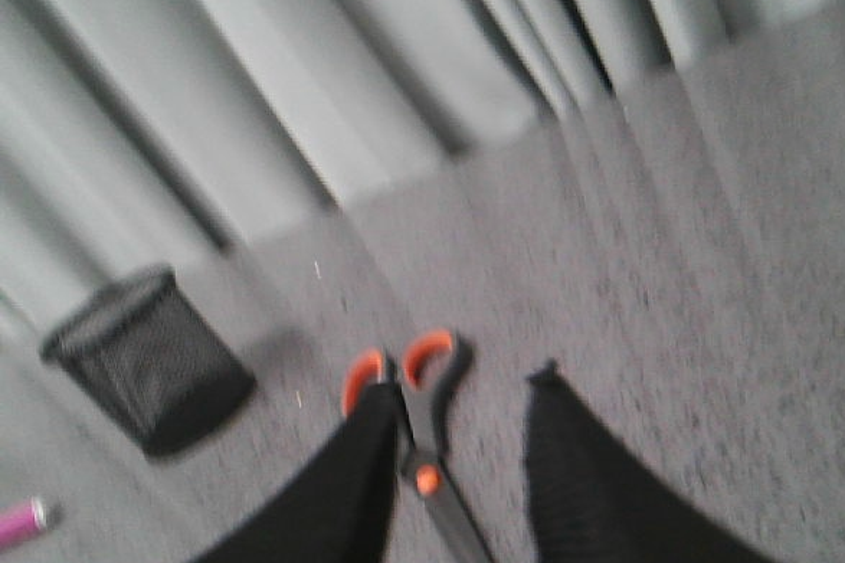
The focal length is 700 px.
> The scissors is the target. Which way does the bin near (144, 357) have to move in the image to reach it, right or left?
Right
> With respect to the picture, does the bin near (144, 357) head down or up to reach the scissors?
Down
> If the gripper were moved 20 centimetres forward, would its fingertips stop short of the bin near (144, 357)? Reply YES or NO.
YES
